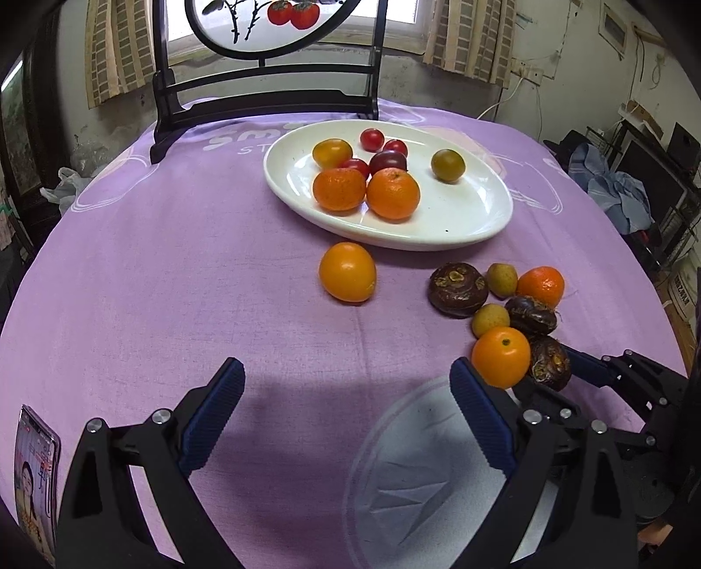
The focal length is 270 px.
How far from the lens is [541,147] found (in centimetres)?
44.4

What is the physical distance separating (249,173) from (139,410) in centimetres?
24.9

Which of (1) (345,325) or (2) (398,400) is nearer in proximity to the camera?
(2) (398,400)

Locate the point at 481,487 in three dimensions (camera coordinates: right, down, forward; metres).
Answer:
(0.077, 0.113, 0.107)

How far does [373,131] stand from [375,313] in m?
0.24

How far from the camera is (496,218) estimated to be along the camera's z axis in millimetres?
219

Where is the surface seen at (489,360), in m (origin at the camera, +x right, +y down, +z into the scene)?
(0.080, 0.041, 0.132)

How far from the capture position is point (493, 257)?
218 millimetres

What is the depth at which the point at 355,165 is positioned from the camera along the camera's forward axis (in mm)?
235

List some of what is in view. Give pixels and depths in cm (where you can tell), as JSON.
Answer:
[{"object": "round painted panel", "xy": [266, 28]}, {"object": "white plate", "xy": [477, 219], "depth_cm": 23.5}, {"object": "phone", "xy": [37, 472]}, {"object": "orange", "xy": [500, 356], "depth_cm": 12.9}]

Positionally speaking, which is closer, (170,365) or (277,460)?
(277,460)

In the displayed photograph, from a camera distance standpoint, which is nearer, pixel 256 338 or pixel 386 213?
pixel 256 338

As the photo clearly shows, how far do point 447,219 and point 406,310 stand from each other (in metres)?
0.11

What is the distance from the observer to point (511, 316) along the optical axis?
15.9 centimetres

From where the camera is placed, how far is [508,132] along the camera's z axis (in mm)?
446

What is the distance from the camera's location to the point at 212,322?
6.30 inches

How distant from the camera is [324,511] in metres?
0.10

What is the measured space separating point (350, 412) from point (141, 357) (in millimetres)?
140
